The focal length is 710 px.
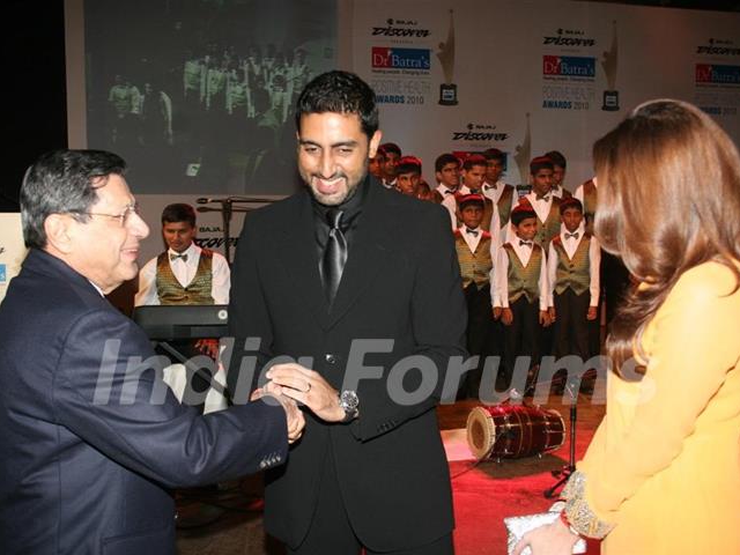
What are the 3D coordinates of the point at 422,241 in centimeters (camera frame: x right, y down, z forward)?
(16, -11, 210)

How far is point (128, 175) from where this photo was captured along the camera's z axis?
824 cm

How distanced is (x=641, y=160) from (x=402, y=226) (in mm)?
790

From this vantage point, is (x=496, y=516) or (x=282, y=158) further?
(x=282, y=158)

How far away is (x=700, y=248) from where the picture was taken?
4.85ft

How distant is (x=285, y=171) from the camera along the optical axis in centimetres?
894

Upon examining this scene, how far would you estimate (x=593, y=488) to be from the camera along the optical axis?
1.56 m

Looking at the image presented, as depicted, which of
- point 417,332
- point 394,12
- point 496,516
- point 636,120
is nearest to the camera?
point 636,120

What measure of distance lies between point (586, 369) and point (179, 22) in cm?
623

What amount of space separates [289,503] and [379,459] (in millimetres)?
292

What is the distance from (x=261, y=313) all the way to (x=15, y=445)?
2.61 ft

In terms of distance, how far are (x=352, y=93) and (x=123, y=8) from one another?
731 cm

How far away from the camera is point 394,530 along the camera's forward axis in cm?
200

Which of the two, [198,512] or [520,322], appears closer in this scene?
[198,512]

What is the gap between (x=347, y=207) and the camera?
216 cm

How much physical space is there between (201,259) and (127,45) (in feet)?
11.8

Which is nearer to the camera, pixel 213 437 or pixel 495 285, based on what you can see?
pixel 213 437

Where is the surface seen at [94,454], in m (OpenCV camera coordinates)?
(-0.64, 0.41, 1.63)

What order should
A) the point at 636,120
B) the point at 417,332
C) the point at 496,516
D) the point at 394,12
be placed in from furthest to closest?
the point at 394,12 → the point at 496,516 → the point at 417,332 → the point at 636,120

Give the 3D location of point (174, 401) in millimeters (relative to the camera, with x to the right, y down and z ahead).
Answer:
(-472, 299, 1703)

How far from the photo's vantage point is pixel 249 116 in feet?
28.8

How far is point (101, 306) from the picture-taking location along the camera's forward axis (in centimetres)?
164

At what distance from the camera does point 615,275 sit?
8.31 meters
